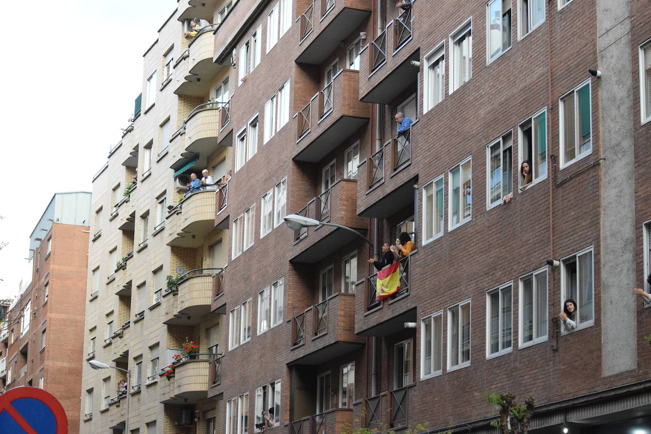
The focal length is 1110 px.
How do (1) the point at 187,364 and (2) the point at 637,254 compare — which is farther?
(1) the point at 187,364

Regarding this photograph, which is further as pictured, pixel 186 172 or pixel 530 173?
pixel 186 172

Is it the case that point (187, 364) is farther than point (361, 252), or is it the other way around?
point (187, 364)

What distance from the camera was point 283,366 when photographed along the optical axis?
33.5 metres

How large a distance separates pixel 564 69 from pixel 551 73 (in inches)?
17.2

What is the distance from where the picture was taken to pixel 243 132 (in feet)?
133

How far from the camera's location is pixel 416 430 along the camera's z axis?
2319 cm

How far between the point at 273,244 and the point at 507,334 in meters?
15.1

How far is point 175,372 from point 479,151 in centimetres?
2419

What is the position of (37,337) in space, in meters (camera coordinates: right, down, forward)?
(-20.07, 8.36, 77.00)

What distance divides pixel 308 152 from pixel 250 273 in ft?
17.7

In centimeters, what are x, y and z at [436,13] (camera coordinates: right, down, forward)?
(262, -482, 2620)

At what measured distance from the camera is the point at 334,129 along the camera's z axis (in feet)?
106

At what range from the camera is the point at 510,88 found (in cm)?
2216

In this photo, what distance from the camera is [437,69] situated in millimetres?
26156

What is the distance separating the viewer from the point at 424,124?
26.0m

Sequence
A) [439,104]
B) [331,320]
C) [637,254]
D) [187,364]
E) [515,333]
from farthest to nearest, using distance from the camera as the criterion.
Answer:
[187,364] → [331,320] → [439,104] → [515,333] → [637,254]

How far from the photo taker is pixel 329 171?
114 ft

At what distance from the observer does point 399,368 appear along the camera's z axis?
2852 cm

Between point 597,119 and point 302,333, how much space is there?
603 inches

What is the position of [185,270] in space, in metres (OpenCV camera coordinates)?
(-6.09, 2.34, 48.12)

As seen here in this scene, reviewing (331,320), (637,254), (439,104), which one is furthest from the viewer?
(331,320)

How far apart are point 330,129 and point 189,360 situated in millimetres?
14586
